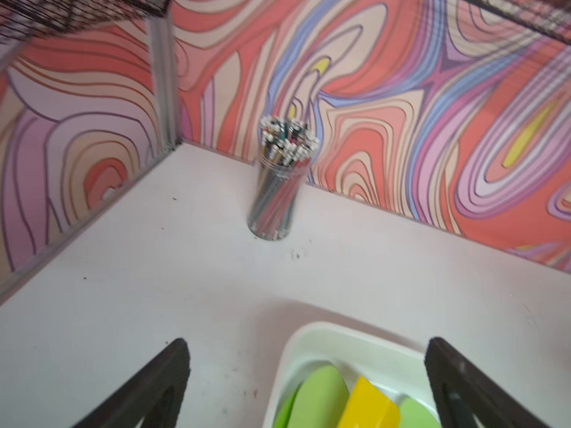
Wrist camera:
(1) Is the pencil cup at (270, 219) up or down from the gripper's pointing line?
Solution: It's down in the gripper's frame.
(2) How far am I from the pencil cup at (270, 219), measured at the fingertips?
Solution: The gap is 12.4 inches.
